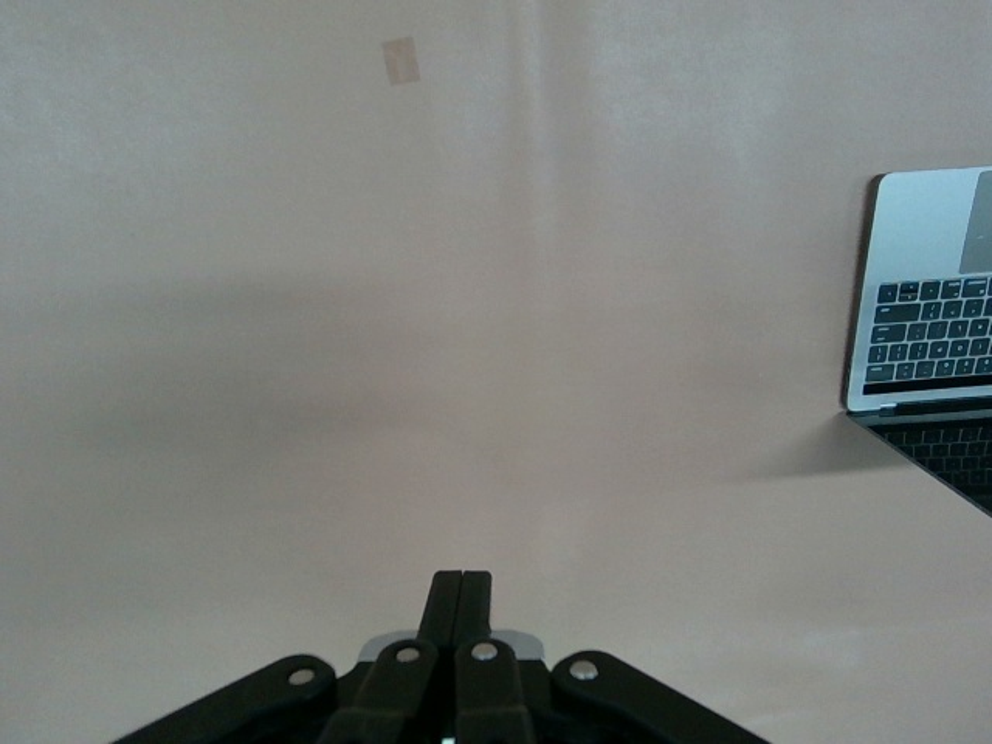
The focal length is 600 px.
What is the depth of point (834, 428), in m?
0.566
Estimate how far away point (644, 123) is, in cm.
46.8
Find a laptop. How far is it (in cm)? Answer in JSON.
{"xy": [918, 388], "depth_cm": 55.1}
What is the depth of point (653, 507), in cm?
58.4
